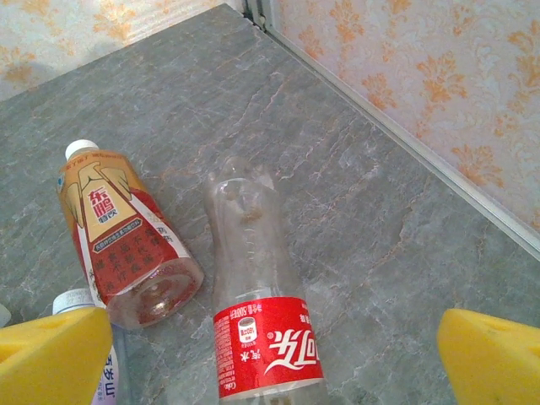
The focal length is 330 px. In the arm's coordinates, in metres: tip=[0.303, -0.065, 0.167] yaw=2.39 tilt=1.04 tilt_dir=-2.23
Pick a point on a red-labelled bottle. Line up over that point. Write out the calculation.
Red-labelled bottle: at (263, 342)
Where the gripper would land: (303, 366)
Error right in the picture: about -0.020 m
Error up in the picture: about 0.011 m
Picture right, in the arm's axes = (cos(yaw), sin(yaw)) = (cos(2.39), sin(2.39)) = (-0.731, 0.683)
Picture up, in the arm's axes = (-sin(yaw), cos(yaw)) = (-0.683, -0.731)
Move = error right * picture right + error up * picture up = -0.020 * (-0.731, 0.683) + 0.011 * (-0.683, -0.731) = (0.007, -0.022) m
New position = tip + move = (0.303, -0.065) + (0.007, -0.022) = (0.310, -0.087) m
Length of the move = sqrt(0.007^2 + (-0.022)^2) = 0.023 m
Lined up already (within 0.02 m)? 0.023 >= 0.02, so no
